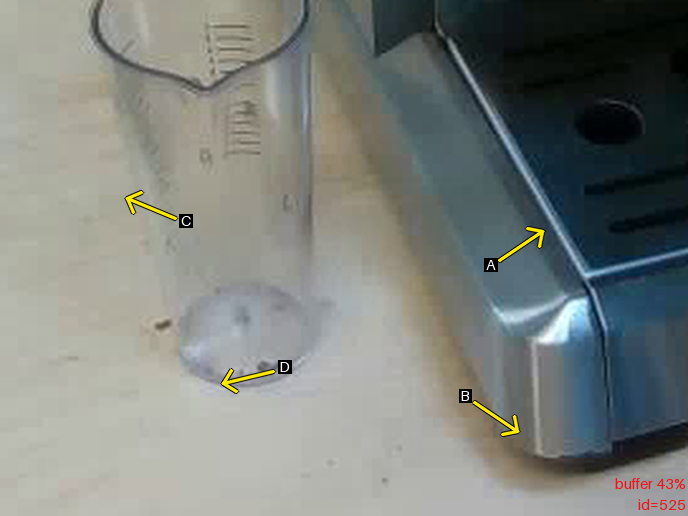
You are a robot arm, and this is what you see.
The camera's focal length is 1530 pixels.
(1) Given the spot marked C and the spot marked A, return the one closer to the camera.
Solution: The spot marked A
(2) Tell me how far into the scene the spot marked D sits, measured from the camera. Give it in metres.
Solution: 0.435 meters
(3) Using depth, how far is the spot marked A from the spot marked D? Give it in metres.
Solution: 0.104 meters
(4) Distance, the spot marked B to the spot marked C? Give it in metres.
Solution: 0.168 meters
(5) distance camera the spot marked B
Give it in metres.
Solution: 0.391 meters
